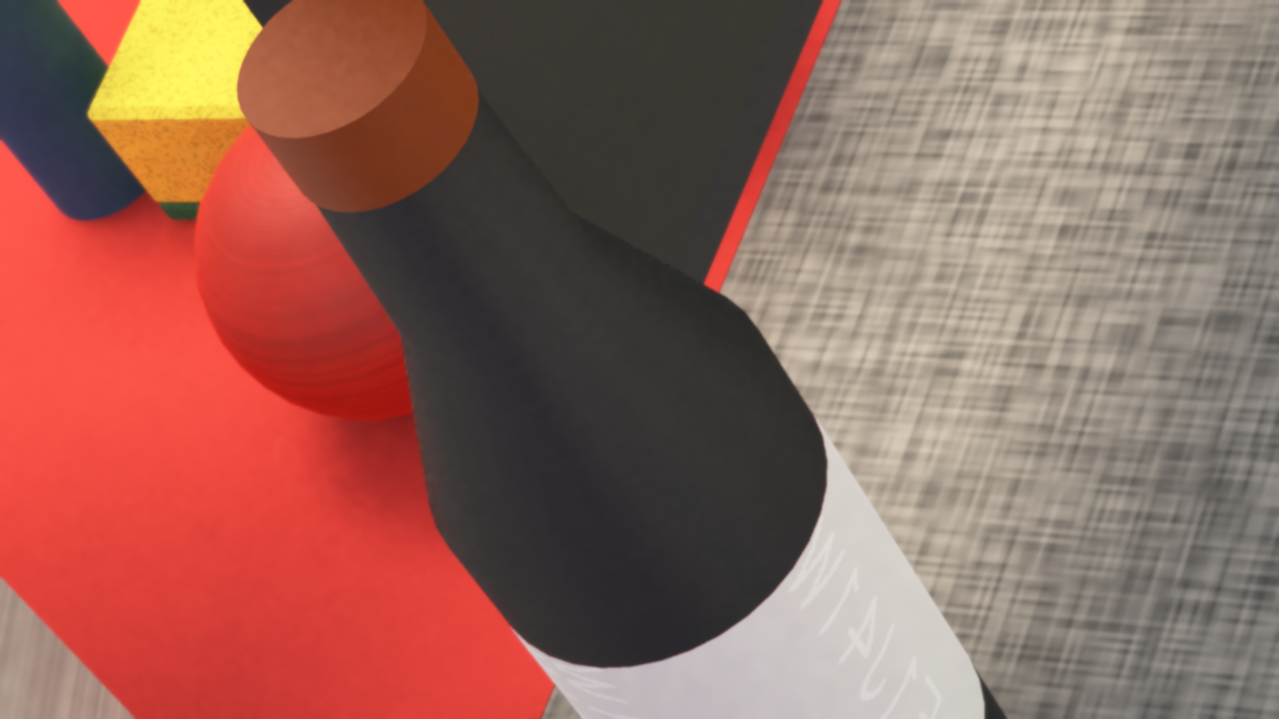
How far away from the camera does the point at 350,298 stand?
780mm

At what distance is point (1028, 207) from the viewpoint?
31.18 inches

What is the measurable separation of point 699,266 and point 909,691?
0.317 feet

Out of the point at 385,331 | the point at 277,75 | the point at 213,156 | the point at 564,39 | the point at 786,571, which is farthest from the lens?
the point at 213,156

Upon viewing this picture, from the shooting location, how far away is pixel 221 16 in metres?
0.87

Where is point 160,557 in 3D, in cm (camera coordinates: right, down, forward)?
(-10.3, 4.3, 83.3)

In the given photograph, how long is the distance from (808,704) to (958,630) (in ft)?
0.38

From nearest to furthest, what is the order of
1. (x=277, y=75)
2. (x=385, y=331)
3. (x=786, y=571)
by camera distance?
(x=277, y=75), (x=786, y=571), (x=385, y=331)

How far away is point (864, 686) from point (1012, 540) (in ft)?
0.38

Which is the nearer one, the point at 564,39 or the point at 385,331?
the point at 564,39

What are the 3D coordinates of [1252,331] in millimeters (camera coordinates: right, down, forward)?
(119, -6, 749)

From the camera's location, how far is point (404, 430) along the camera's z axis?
0.83 metres

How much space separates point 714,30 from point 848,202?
12.4 cm

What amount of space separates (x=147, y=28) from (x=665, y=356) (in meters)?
0.32

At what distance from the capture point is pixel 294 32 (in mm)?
551

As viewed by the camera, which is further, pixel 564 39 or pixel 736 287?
pixel 736 287

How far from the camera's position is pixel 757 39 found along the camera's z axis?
0.71 metres

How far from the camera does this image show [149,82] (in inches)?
34.07

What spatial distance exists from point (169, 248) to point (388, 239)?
34.5cm

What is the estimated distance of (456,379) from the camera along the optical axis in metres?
0.58

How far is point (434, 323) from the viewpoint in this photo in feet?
1.86

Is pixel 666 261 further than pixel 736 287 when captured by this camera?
No

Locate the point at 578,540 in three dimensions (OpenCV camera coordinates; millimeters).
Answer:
(-9, 28, 589)
